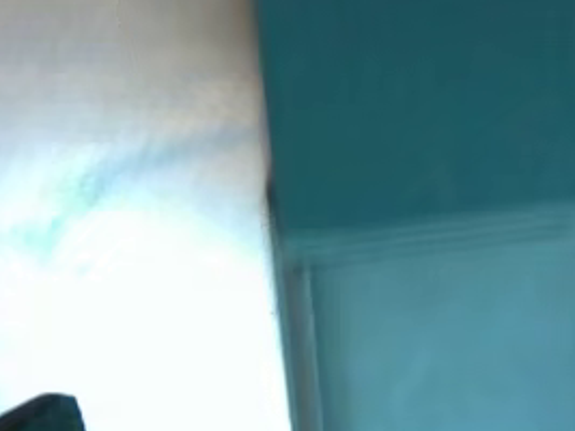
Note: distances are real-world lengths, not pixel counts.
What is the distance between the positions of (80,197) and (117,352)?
57 mm

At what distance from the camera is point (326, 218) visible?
18.5 centimetres

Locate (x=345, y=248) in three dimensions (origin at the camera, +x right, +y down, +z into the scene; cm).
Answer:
(1.6, 0.9, 18.6)

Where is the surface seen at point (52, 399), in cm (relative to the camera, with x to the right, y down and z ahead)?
(-3.0, 2.4, 9.7)

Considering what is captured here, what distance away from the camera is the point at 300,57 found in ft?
0.64

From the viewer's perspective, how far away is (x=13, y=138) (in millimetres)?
243

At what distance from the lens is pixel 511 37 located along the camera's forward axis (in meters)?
0.20

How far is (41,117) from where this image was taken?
0.794 ft

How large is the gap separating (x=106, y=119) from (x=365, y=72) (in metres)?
0.10

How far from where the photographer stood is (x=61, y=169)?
0.809 feet

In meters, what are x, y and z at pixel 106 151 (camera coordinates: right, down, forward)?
(-0.059, -0.022, 0.246)

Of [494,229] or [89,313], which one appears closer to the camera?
[494,229]

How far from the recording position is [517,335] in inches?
10.83

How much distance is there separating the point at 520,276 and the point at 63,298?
168mm

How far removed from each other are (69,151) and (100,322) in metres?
0.06

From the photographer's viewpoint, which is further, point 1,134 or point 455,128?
point 1,134

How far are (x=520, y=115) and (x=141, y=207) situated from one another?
13.3 cm

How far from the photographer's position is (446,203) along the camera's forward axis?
0.19 m

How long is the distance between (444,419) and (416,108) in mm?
146

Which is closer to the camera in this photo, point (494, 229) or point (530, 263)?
point (494, 229)

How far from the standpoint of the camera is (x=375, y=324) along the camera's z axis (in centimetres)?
26.7

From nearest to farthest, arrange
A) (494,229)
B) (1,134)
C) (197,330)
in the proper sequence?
(494,229), (1,134), (197,330)

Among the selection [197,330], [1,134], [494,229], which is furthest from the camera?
[197,330]
